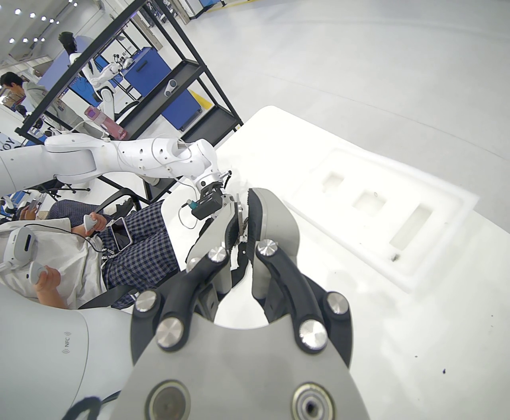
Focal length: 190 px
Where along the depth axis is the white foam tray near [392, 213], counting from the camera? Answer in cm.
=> approximately 35.5 cm
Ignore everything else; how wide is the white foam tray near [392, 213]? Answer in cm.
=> approximately 29.1 cm
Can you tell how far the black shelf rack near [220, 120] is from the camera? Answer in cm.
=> approximately 123.3 cm
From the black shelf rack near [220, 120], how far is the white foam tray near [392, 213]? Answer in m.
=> approximately 1.140 m
